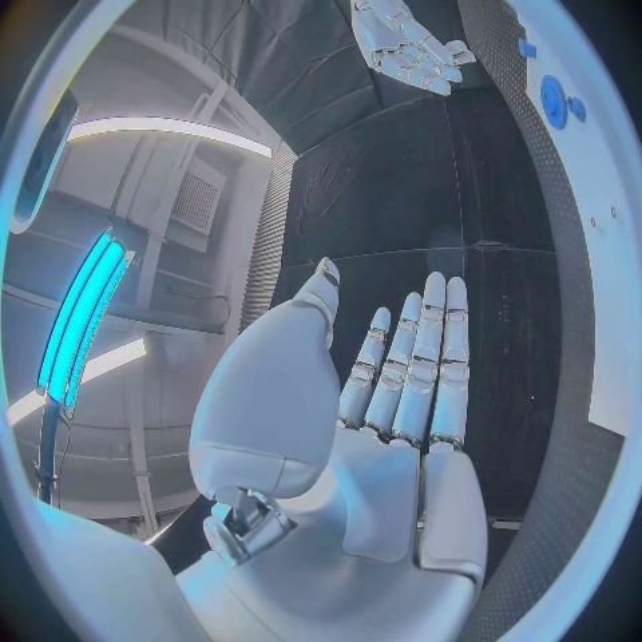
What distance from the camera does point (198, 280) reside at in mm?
1527

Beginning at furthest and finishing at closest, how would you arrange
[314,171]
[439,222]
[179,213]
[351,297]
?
[179,213], [314,171], [351,297], [439,222]

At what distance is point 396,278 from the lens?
60.4 cm

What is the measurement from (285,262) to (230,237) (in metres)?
0.985

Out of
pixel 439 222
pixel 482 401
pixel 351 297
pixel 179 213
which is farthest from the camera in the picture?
pixel 179 213

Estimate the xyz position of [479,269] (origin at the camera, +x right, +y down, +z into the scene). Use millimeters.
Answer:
(481, -132, 429)

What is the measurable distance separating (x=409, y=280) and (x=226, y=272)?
5.275 ft

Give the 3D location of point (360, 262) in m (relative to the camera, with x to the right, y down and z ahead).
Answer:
(0.148, -0.190, 0.700)

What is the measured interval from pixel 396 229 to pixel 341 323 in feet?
1.185

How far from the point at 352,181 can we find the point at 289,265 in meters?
0.484

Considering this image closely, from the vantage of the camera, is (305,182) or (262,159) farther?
(262,159)

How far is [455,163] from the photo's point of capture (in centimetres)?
47.2

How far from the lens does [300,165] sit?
102.4 centimetres

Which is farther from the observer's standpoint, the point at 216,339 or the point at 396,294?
the point at 216,339

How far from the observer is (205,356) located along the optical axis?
4.720 feet

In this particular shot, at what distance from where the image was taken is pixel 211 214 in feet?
5.165

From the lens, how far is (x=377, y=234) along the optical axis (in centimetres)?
66.0

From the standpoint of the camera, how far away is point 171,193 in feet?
4.059

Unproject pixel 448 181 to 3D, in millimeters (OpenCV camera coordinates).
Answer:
(456, -412, 491)

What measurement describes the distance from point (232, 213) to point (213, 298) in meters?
0.729

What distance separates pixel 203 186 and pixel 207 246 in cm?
55.4

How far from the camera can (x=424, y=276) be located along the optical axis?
1.787ft
